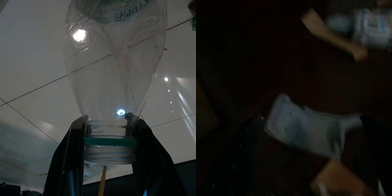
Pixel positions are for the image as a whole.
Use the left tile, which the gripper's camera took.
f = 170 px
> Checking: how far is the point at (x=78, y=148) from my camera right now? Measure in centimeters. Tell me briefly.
The range from the camera to the point at (x=78, y=148) is 7.7 cm.
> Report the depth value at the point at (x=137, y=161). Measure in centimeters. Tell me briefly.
Looking through the camera, the point at (x=137, y=161) is about 8.6 cm away.
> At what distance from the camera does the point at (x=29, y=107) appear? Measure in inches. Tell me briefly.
The range from the camera to the point at (x=29, y=107) is 35.0 in.
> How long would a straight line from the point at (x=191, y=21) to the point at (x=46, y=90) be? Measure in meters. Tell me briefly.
The point at (x=191, y=21) and the point at (x=46, y=90) sit about 0.677 m from each other.
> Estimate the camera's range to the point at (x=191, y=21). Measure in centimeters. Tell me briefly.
From the lens, the point at (x=191, y=21) is about 60.7 cm away.
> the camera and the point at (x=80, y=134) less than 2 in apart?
No
